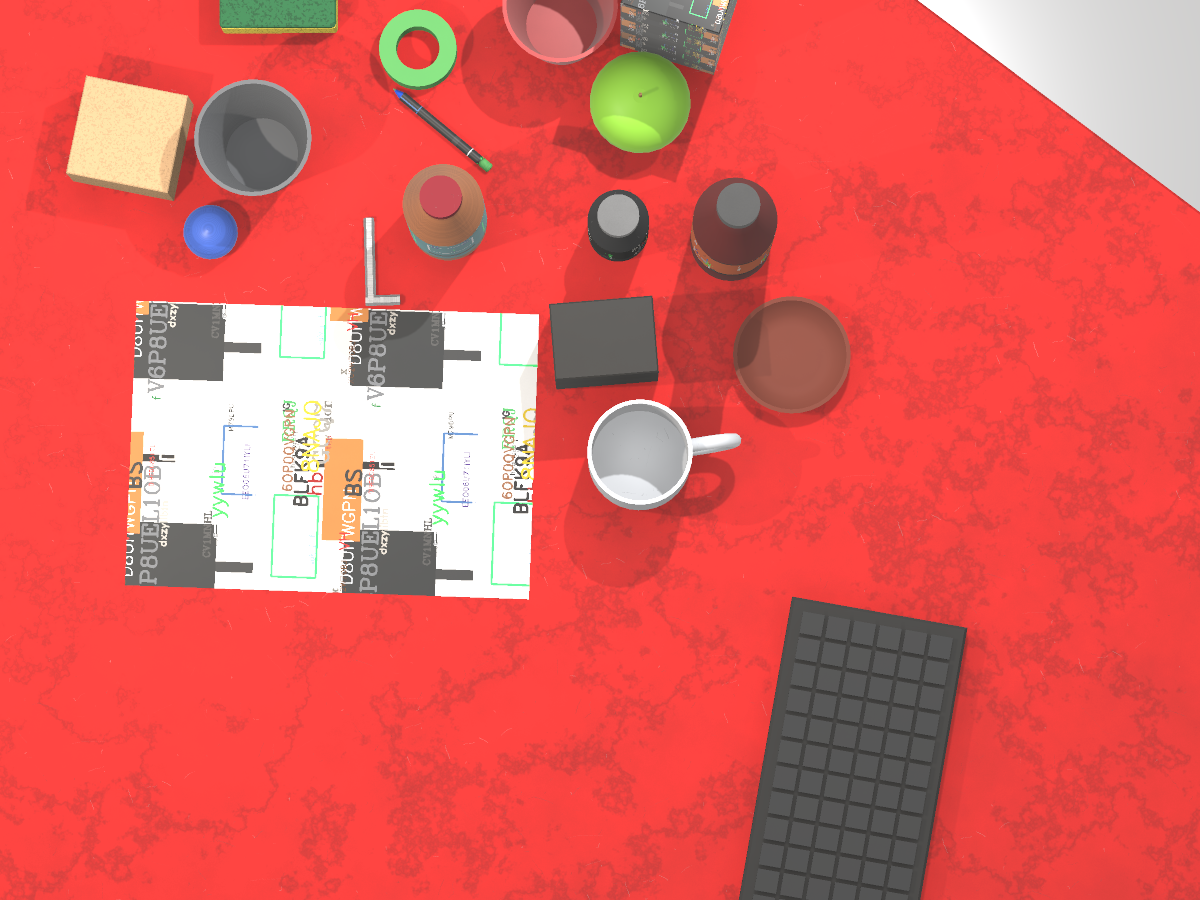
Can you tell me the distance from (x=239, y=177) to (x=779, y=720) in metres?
0.56

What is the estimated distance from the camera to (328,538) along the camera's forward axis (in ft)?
11.88

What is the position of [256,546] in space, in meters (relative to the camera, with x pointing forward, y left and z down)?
(3.621, 0.252, 0.071)

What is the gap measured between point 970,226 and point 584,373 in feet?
1.04

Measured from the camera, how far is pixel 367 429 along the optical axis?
3627 millimetres

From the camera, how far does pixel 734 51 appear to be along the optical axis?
3645 millimetres

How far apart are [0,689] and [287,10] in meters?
0.54

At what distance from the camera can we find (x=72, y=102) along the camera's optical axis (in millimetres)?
3644

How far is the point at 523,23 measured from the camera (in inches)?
142.85

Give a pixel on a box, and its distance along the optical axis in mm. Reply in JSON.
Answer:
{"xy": [129, 138], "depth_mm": 3590}

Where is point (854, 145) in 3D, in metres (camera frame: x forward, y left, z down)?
(3.640, -0.188, -0.225)

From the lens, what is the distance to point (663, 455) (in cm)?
362.1

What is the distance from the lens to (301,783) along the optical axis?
361.0 cm

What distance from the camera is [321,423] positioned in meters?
3.63

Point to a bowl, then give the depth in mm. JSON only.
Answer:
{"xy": [791, 354], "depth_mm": 3626}

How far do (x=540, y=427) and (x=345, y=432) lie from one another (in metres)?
0.14
